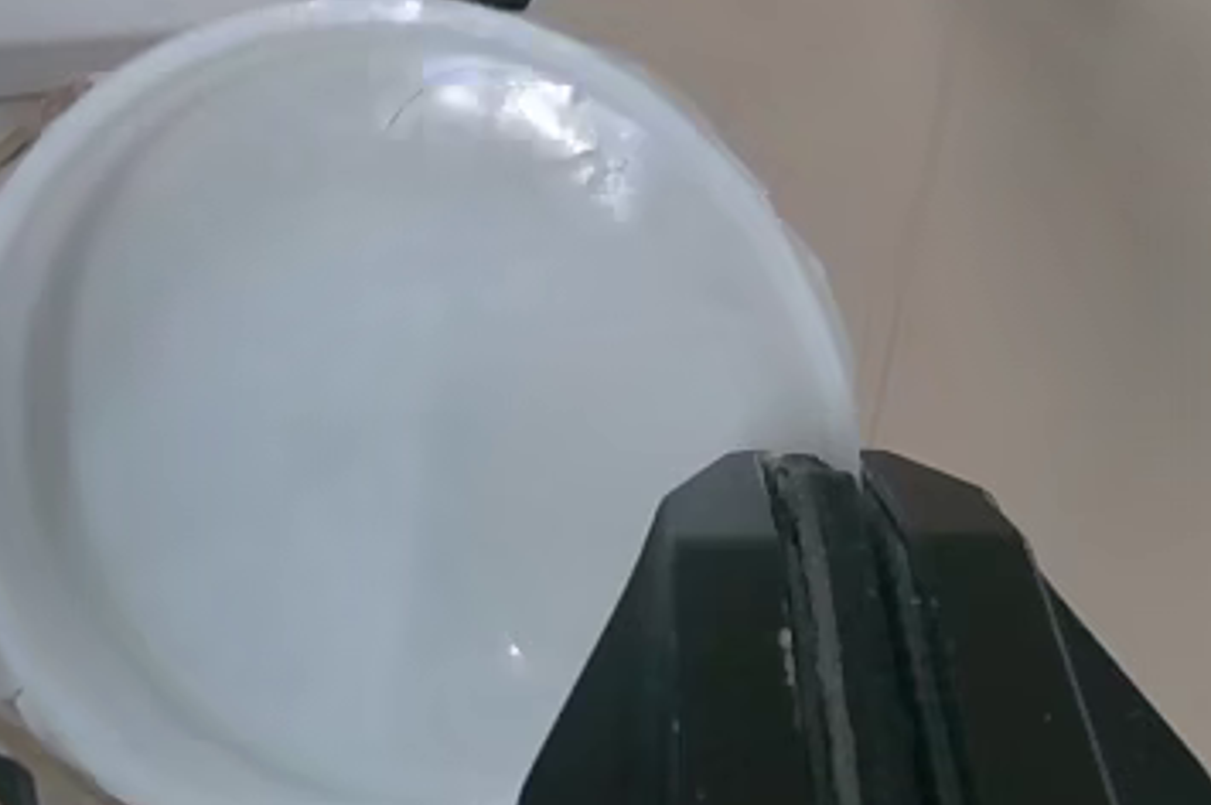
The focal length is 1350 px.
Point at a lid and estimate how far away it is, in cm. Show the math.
Position in the image: (349, 322)
Endpoints: (72, 758), (631, 70)
Size in pixels = √((631 − 72)² + (758 − 70)²) = 886 px
Actual size ≈ 6.7 cm
Distance = focal length × actual size ÷ size in pixels = 1350 × 6.7 ÷ 886 = 10.2 cm
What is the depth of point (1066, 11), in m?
0.381
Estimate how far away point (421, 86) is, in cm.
10.7
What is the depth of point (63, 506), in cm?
10.2
